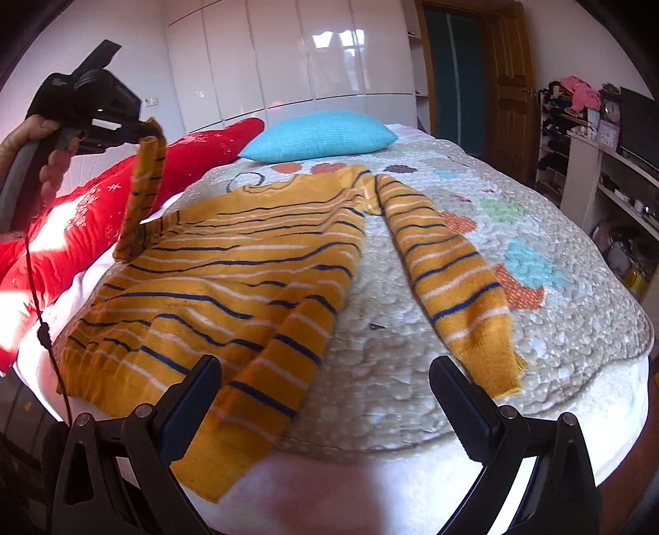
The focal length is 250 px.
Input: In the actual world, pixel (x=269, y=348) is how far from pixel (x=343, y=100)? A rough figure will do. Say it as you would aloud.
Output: two hundred twenty-two centimetres
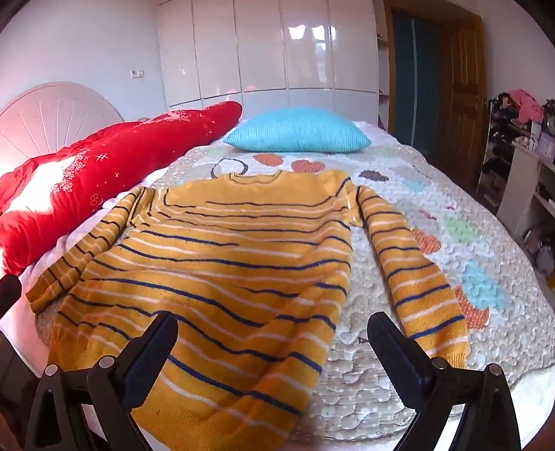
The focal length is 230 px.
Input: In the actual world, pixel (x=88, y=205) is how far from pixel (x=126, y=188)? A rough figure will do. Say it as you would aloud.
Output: sixteen centimetres
